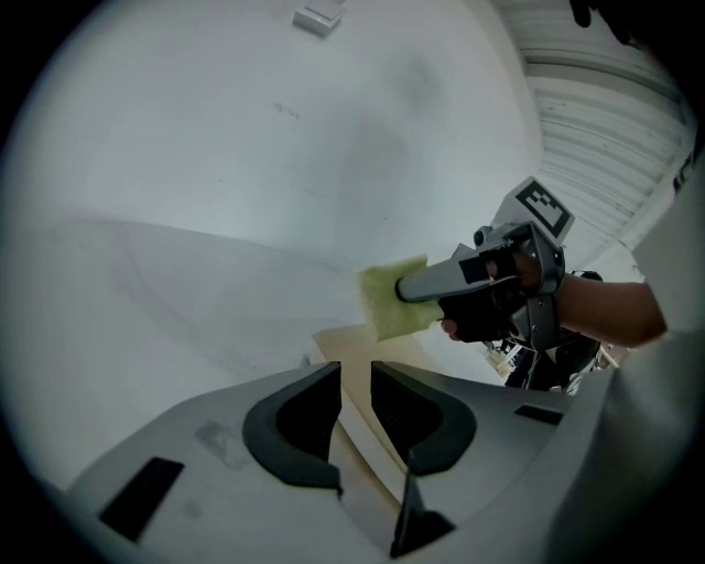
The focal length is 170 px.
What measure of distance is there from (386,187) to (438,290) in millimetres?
434

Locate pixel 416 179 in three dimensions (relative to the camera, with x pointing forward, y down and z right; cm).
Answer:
(48.1, -34.1, 20.3)

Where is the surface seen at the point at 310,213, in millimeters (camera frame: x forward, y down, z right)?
(397, -175, -116)

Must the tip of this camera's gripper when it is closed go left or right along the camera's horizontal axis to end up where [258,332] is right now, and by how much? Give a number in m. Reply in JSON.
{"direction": "left", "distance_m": 0.125}

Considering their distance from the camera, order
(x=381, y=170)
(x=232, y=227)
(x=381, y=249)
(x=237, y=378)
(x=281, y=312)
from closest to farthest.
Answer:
(x=237, y=378) → (x=281, y=312) → (x=232, y=227) → (x=381, y=170) → (x=381, y=249)

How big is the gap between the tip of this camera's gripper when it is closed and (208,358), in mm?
153

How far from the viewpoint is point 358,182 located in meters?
0.41

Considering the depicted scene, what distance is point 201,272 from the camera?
0.20 metres

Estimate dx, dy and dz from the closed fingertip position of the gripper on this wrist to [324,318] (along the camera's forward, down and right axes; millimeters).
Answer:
(148, 6, -57)

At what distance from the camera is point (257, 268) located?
0.29 m

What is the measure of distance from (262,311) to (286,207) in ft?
0.88

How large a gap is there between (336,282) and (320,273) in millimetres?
44

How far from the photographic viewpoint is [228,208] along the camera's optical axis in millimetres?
298

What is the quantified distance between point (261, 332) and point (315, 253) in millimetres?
319

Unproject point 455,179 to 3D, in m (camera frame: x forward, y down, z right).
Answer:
(0.552, -0.418, 0.405)

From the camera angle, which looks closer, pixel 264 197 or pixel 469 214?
pixel 264 197

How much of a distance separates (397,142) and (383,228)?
26.5cm

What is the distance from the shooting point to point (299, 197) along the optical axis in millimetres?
363

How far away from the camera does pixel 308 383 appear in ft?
0.25

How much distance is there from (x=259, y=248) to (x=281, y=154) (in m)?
0.22

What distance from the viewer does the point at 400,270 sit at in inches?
6.05

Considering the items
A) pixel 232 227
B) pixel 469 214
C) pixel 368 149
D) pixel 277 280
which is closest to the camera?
pixel 277 280

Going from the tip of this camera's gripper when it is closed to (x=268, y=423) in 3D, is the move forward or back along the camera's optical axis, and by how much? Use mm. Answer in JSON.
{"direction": "back", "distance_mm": 65}

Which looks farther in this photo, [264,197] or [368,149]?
[368,149]

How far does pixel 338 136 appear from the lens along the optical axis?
1.043 feet

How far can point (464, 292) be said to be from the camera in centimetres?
12.1

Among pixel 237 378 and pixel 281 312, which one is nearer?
pixel 237 378
